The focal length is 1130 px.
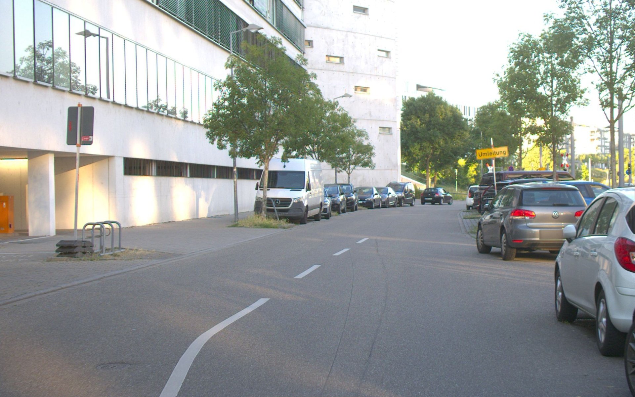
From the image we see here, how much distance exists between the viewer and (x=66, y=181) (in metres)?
36.6

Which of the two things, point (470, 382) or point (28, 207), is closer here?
point (470, 382)

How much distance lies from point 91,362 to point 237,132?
99.7 ft

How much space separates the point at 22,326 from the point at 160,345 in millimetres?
2253

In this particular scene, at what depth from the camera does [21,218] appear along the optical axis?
31.2m

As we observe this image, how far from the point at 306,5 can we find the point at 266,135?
41.4 m

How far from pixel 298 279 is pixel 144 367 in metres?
8.69

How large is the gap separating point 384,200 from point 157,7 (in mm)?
35956

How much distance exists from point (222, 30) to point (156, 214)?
1352 cm

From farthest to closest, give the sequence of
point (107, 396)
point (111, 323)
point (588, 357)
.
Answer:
point (111, 323)
point (588, 357)
point (107, 396)

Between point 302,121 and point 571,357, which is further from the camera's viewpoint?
point 302,121

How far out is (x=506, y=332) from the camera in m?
11.8

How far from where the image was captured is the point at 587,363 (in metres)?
9.88

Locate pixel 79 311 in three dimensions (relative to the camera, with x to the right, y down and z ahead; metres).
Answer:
(-2.86, 1.40, 13.73)

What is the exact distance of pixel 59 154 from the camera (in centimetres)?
3102

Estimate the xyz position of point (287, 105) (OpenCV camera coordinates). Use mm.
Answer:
(-1005, -3182, 40610)

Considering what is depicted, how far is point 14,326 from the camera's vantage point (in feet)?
40.3

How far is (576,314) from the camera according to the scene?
1201 centimetres

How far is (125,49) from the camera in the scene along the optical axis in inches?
1427

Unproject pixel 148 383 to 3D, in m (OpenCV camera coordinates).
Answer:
(-1.31, 1.47, 8.85)

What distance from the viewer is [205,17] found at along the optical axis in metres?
47.2

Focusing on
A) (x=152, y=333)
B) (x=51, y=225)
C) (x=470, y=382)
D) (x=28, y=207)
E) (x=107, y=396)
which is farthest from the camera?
(x=28, y=207)

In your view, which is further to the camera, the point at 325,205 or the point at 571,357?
the point at 325,205
